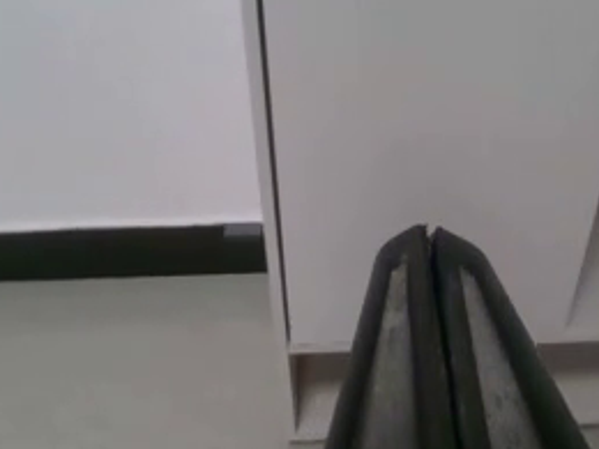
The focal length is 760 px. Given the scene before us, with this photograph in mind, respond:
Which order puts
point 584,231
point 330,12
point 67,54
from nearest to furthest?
point 330,12, point 584,231, point 67,54

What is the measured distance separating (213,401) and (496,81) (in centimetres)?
49.7

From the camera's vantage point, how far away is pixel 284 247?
0.59 metres

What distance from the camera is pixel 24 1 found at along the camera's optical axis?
79.4 centimetres

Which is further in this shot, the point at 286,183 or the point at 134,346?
the point at 134,346

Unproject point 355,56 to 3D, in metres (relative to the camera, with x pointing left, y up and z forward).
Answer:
(-0.038, 0.109, 0.500)

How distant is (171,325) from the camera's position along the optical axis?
0.93m

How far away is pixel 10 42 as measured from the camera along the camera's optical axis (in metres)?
0.82

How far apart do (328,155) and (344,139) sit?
0.02 meters

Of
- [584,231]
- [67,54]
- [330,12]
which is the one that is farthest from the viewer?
[67,54]

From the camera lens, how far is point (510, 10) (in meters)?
0.49

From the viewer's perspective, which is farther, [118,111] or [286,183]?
[118,111]

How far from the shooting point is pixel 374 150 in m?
0.55

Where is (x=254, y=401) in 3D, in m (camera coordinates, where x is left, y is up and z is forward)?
(0.048, -0.199, 0.839)

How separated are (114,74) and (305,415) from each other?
41.7 centimetres

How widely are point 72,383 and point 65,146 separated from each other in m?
0.27

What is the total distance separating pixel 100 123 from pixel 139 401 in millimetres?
314

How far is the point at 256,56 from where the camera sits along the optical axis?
492mm

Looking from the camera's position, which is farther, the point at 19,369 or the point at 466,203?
the point at 19,369

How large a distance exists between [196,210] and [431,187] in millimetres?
438

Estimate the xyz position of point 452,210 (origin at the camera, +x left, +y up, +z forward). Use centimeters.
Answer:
(-12.0, 1.0, 58.2)

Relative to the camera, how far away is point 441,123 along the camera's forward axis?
53.4 cm

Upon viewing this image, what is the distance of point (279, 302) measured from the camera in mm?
627
